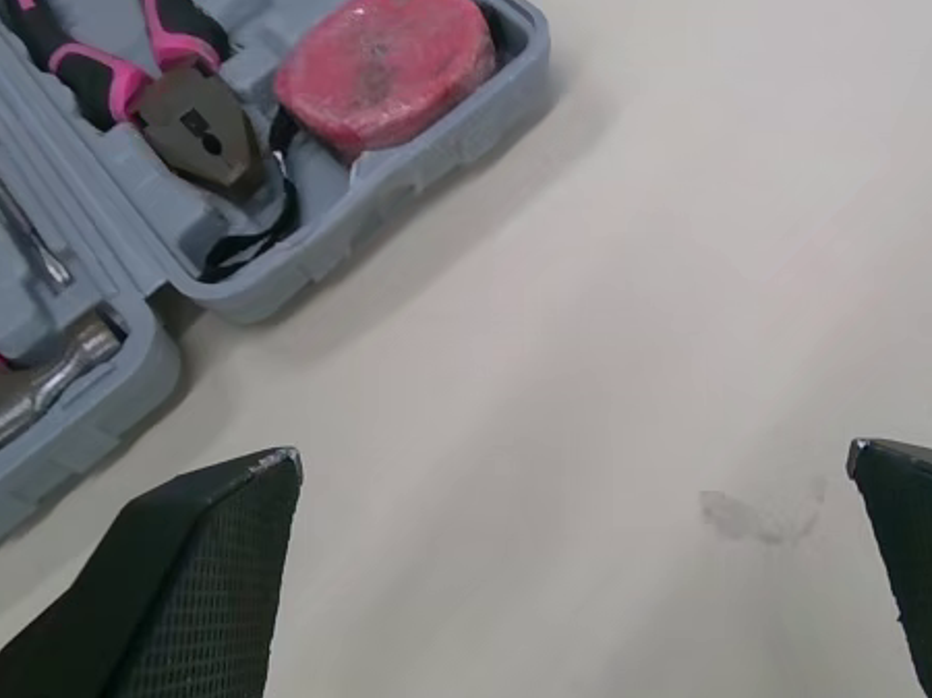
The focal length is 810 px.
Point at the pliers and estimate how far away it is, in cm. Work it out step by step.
Pixel: (187, 110)
Edge pixels: (88, 117), (212, 20)
Size in the image = √((212 − 88)² + (117 − 20)²) = 157 px
Real size ≈ 4.9 cm
Depth = focal length × real size / size in the image = 810 × 4.9 / 157 = 25.3 cm
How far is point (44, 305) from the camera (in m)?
0.225
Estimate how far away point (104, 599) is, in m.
0.062
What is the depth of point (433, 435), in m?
0.204
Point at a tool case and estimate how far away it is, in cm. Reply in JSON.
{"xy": [117, 216], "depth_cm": 22.8}
